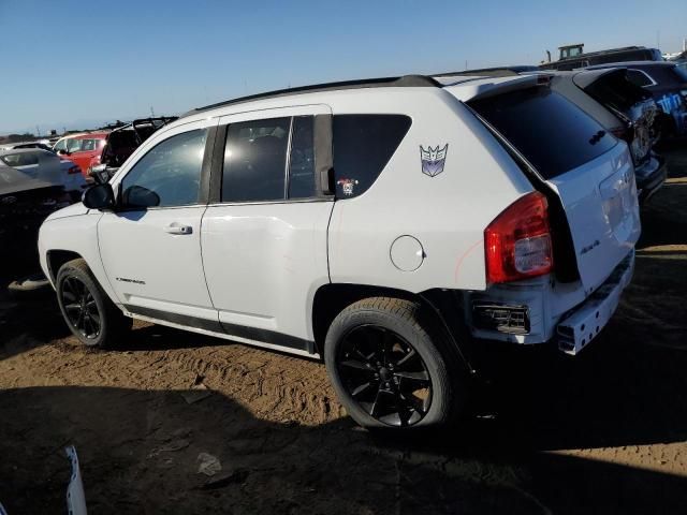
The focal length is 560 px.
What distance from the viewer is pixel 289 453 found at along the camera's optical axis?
315 centimetres

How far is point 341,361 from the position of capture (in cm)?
315

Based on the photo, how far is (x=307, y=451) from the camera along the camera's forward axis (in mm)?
3150

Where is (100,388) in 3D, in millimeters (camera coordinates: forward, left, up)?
(4184, 1802, -975)

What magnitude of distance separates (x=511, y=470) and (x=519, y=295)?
915 millimetres

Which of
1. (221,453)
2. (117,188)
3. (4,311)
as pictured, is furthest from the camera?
(4,311)

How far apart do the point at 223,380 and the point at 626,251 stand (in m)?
2.79

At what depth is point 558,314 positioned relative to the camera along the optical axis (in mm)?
2637

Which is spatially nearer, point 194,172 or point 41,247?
point 194,172

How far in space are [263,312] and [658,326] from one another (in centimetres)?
284

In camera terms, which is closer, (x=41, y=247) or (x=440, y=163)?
(x=440, y=163)

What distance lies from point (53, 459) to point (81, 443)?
182 mm

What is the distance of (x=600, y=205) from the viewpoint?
286cm

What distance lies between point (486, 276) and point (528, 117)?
0.99 metres

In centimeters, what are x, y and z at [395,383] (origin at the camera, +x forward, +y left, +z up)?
(304, -28, -68)

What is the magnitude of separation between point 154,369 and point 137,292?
0.64 metres

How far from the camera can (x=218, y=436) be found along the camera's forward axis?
134 inches

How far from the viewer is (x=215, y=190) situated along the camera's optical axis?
3621mm

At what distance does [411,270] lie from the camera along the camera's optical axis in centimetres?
271

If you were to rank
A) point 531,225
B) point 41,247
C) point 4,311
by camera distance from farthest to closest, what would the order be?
point 4,311 → point 41,247 → point 531,225

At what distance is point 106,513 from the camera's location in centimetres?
282

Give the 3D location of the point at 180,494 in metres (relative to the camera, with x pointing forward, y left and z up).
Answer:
(2.92, 0.84, -1.22)

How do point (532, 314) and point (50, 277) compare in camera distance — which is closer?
point (532, 314)
